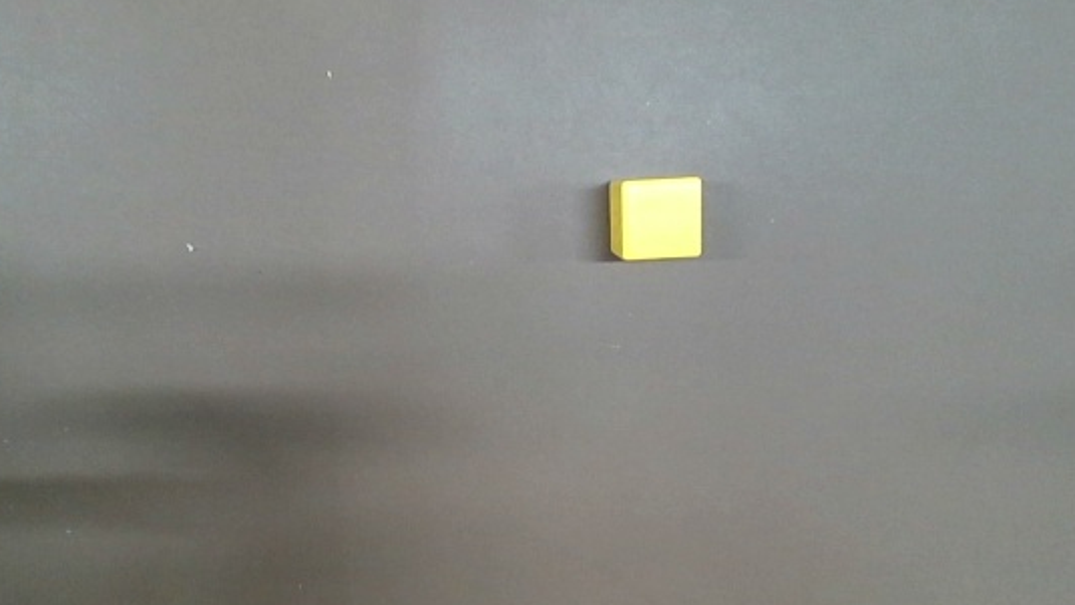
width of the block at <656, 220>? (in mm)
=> 59 mm
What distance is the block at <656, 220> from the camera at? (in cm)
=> 48.0 cm
